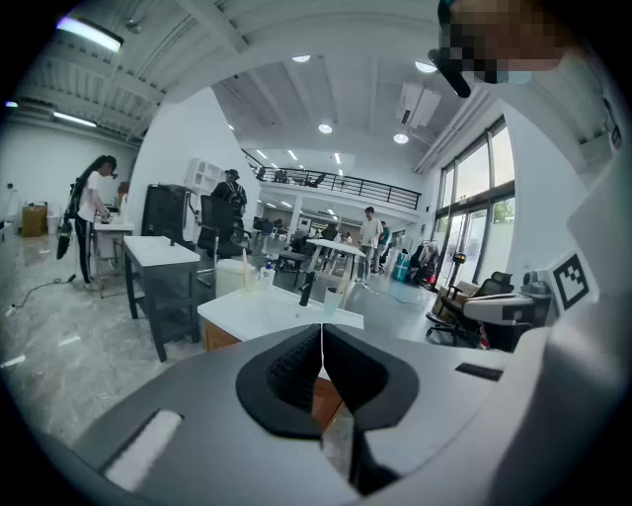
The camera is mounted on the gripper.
[request] Could you check which is nearer to the camera, pixel 376,169 or the cup seen at 333,299?
[reply] The cup seen at 333,299
[request] What's the as-the-crow-flies distance from the cup seen at 333,299 to pixel 246,126? I need it in metres.
[reply] 7.4 m
[request] Depth to pixel 188,168, please. I need it in metres.
[reply] 2.3 m
[request] Determine whether pixel 372,203 is positioned at a distance of less than 9 m from the camera. (yes/no)
[reply] Yes
